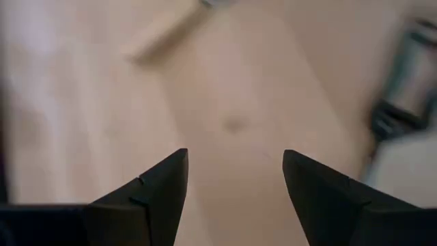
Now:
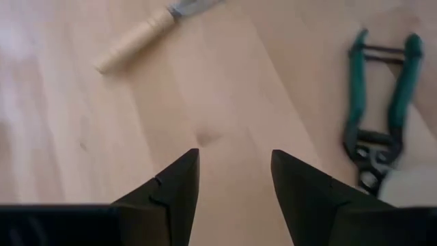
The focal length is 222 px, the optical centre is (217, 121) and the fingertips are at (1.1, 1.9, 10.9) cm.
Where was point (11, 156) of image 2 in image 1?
[42, 144]
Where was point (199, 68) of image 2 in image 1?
[227, 57]
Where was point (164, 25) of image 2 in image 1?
[194, 16]
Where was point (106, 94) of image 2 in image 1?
[135, 83]
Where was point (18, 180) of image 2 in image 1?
[48, 167]
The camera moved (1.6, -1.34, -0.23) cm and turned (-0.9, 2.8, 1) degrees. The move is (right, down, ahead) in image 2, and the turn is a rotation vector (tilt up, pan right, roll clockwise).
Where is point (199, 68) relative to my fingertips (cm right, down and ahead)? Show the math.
Match in image 1: (227, 57)
Lens distortion: small
Without the rotation = (227, 57) rotated by (0.9, -2.8, -1) degrees = (215, 53)
Disparity in x = 215 − 199 = 16 px
Pixels from centre = 215 − 217 = -2 px
Depth = (focal length × move right − pixels from centre × move ahead) / disparity = (222 × 1.6 − (-2) × (-0.23)) / 16 = (355.2 − 0.46) / 16 = 354.74 / 16 = 22.2 cm
Right of the camera = (x − centre x) × depth / focal length = (199 − 217) × 22.2 / 222 = -1.8 cm
Down from the camera = (y − centre y) × depth / focal length = (68 − 121) × 22.2 / 222 = -5.3 cm
Offset = (right, down, depth) − fingertips = (-1.8, -5.3, 22.2) − (1.1, 1.9, 10.9) = (-2.9, -7.2, 11.3) cm
Between the fingers? no
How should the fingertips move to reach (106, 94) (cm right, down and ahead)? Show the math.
Match in image 1: (135, 83)
Lens distortion: small
Without the rotation = (135, 83) rotated by (0.9, -2.8, -1) degrees = (121, 80)
Disparity in x = 121 − 106 = 15 px
Pixels from centre = 121 − 217 = -96 px
Depth = (focal length × move right − pixels from centre × move ahead) / disparity = (222 × 1.6 − (-96) × (-0.23)) / 15 = (355.2 − 22.08) / 15 = 333.12 / 15 = 22.2 cm
Right of the camera = (x − centre x) × depth / focal length = (106 − 217) × 22.2 / 222 = -11.1 cm
Down from the camera = (y − centre y) × depth / focal length = (94 − 121) × 22.2 / 222 = -2.7 cm
Offset = (right, down, depth) − fingertips = (-11.1, -2.7, 22.2) − (1.1, 1.9, 10.9) = (-12.2, -4.6, 11.3) cm
Between the fingers? no
